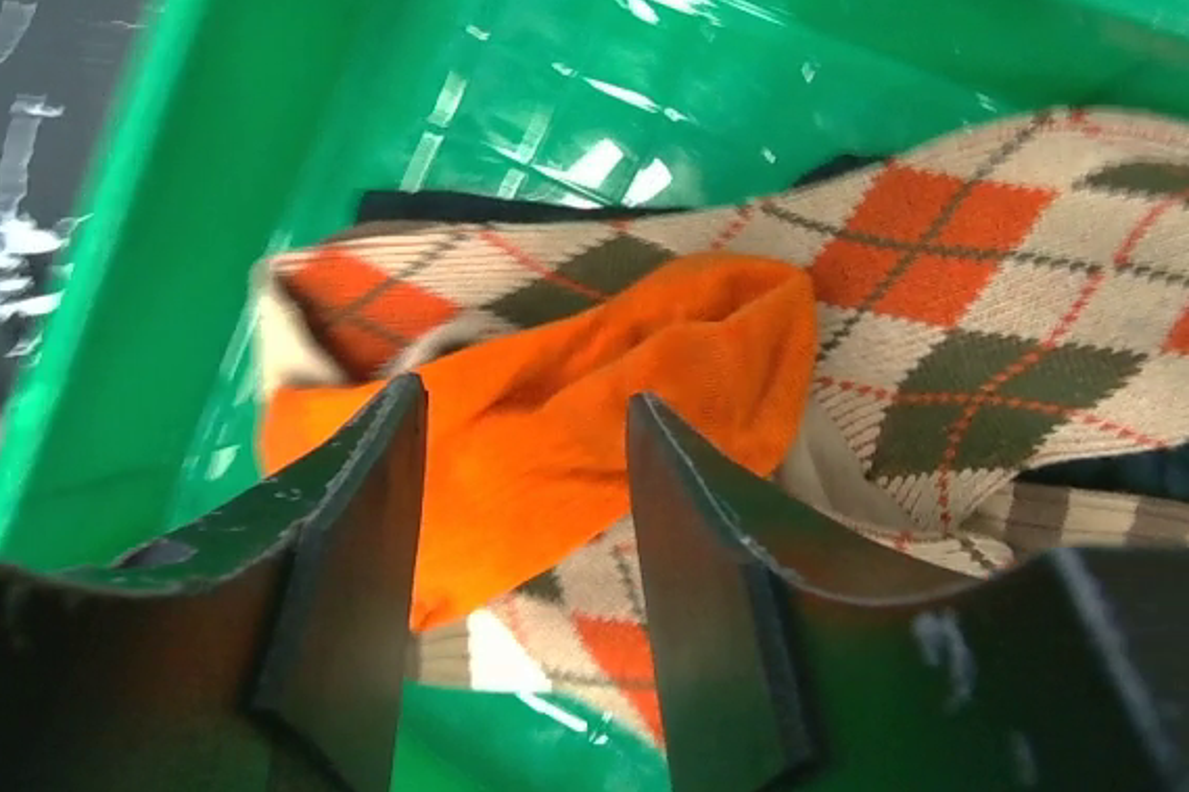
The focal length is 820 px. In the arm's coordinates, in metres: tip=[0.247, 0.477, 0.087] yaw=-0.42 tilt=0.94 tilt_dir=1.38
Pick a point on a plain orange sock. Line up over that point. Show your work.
Plain orange sock: at (688, 339)
Going straight down, the gripper lands at: (551, 402)
Offset right in the image: about 0.028 m
Offset up in the image: about 0.013 m
Image right, in the arm's axes = (cos(yaw), sin(yaw)) = (cos(-0.42), sin(-0.42)) = (0.913, -0.408)
Image up, in the arm's axes = (-sin(yaw), cos(yaw)) = (0.408, 0.913)
Move = offset right * image right + offset up * image up = 0.028 * (0.913, -0.408) + 0.013 * (0.408, 0.913) = (0.031, 0.000) m
Goal = tip + move = (0.247, 0.477) + (0.031, 0.000) = (0.278, 0.477) m
Distance to move = sqrt(0.031^2 + 0.000^2) = 0.031 m
Lined up before moving (within 0.02 m)? 0.031 >= 0.02, so no
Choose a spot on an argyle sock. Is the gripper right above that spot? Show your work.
Argyle sock: at (960, 276)
Going straight down, the gripper lands at: (551, 402)
Offset right in the image: about 0.082 m
Offset up in the image: about 0.026 m
Image right, in the arm's axes = (cos(yaw), sin(yaw)) = (cos(-0.42), sin(-0.42)) = (0.913, -0.408)
Image up, in the arm's axes = (-sin(yaw), cos(yaw)) = (0.408, 0.913)
Move = offset right * image right + offset up * image up = 0.082 * (0.913, -0.408) + 0.026 * (0.408, 0.913) = (0.085, -0.010) m
Goal = tip + move = (0.247, 0.477) + (0.085, -0.010) = (0.332, 0.467) m
Distance to move = sqrt(0.085^2 + (-0.010)^2) = 0.086 m
Lined up (within 0.02 m)? 0.086 >= 0.02, so no
